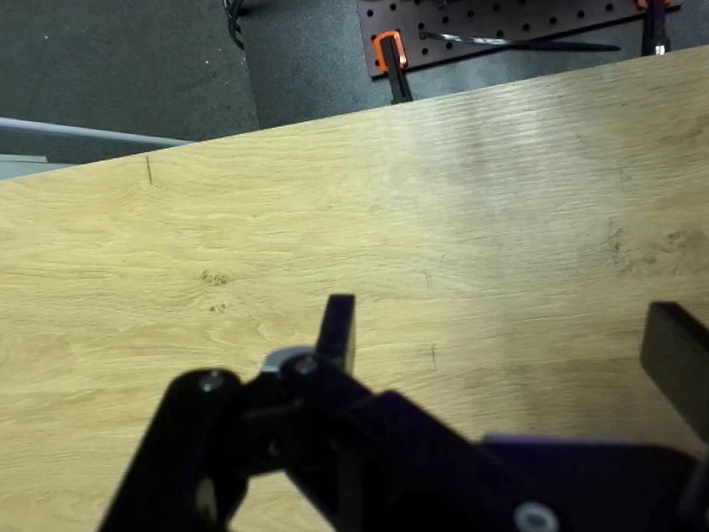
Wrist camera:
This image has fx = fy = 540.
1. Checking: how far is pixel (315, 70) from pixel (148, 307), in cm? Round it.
88 centimeters
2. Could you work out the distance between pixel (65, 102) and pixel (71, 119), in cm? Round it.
5 centimeters
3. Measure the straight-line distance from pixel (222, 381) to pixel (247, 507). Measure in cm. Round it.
45 centimeters
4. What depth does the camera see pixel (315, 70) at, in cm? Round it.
124 centimeters
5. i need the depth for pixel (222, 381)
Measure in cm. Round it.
11 centimeters
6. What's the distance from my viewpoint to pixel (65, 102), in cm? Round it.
149 centimeters
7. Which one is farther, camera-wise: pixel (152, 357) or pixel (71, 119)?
Pixel (71, 119)
